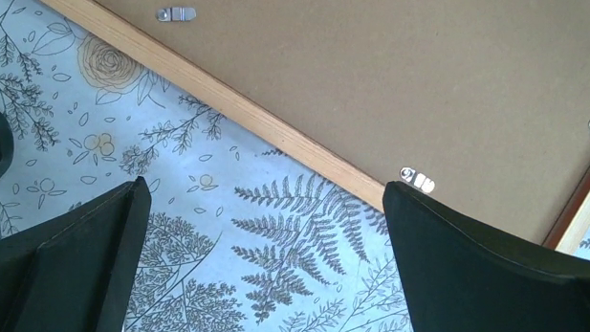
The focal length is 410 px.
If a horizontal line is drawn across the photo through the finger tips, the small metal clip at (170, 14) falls above it.
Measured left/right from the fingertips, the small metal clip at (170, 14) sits 2 inches left.
